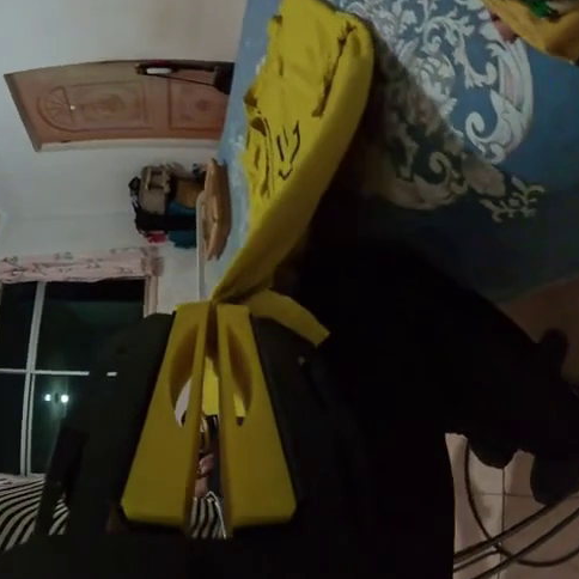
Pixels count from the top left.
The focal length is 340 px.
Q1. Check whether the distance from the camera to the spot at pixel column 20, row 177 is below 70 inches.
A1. no

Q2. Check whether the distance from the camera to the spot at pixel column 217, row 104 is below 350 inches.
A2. yes

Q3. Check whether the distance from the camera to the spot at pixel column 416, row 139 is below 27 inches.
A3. yes

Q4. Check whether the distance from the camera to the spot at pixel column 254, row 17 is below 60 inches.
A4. yes

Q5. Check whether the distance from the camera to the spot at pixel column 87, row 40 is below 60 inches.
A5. no

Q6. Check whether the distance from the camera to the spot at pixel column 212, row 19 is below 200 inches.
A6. yes

